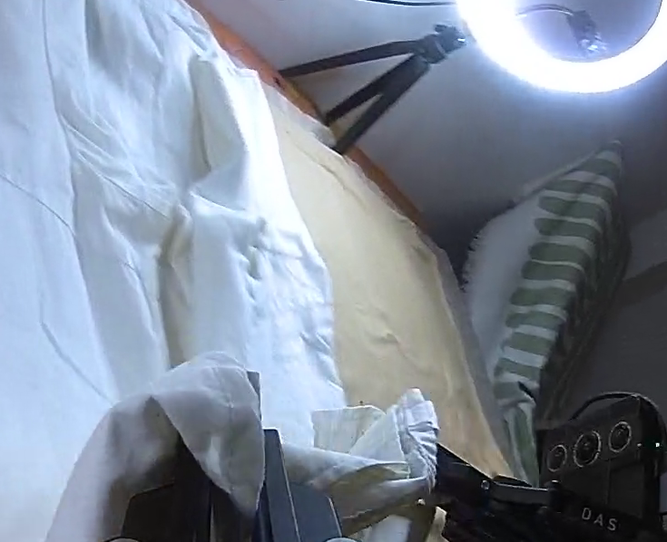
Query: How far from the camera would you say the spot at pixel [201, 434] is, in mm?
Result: Its depth is about 97 mm.
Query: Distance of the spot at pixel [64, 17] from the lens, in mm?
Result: 245 mm from the camera.
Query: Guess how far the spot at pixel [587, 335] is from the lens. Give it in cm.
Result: It's about 127.5 cm away.
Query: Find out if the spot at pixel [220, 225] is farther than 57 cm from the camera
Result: No
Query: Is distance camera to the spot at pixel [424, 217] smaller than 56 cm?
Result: No
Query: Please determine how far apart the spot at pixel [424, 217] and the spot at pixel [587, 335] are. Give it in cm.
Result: Close to 58.7 cm.
